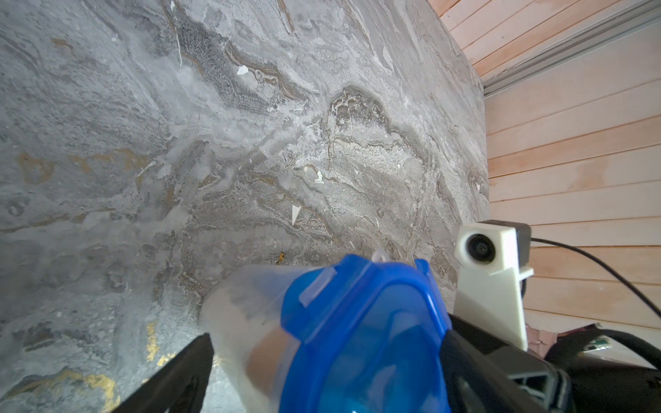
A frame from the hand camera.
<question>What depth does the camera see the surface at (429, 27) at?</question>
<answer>Approximately 45.8 centimeters</answer>
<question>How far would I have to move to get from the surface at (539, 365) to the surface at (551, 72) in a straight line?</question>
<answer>Approximately 75.8 centimeters</answer>
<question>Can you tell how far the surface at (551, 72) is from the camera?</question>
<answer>Approximately 58.4 centimeters</answer>
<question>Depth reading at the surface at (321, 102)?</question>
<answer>Approximately 26.5 centimeters</answer>
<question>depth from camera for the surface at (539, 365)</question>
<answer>Approximately 13.4 centimeters</answer>
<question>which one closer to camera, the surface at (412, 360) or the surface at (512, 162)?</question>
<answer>The surface at (412, 360)</answer>
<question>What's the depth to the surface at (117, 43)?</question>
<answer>Approximately 15.8 centimeters</answer>
